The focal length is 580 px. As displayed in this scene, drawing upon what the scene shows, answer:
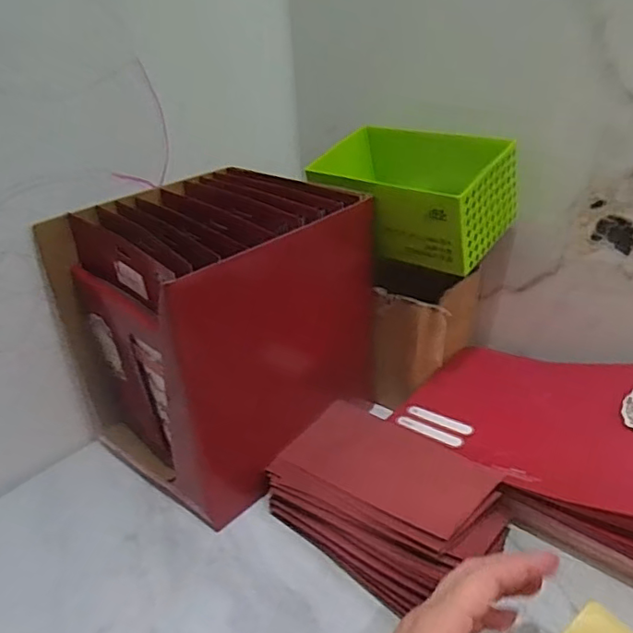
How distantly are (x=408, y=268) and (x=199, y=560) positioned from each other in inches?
12.79

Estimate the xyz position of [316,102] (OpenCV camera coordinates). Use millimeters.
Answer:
(1, -256, 700)

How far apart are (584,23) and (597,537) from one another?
16.20 inches

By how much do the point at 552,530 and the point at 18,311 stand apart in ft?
1.570

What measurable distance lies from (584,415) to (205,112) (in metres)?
0.542

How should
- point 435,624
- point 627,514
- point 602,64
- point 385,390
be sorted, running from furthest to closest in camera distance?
point 385,390 > point 602,64 > point 627,514 > point 435,624

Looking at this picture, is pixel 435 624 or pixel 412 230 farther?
pixel 412 230

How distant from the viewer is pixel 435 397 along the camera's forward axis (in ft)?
1.920

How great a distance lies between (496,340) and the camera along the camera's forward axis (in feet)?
2.145

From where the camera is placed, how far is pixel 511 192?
548 mm

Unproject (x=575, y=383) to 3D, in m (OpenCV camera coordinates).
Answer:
(0.240, 0.062, 0.543)

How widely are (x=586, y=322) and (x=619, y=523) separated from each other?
0.748 feet

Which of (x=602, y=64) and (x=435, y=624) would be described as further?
(x=602, y=64)

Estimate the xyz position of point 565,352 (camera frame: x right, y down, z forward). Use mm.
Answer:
(262, 37, 616)

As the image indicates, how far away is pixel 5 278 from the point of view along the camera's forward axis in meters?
0.495

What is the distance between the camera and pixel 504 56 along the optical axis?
53.8cm

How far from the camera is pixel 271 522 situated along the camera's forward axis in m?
0.508

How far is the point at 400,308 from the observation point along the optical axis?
1.875ft

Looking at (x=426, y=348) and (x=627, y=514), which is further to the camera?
(x=426, y=348)

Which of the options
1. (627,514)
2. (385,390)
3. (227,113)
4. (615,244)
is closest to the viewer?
(627,514)

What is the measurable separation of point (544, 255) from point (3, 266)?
499 millimetres

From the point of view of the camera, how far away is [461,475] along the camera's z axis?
0.477 metres

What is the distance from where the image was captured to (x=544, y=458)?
18.94 inches
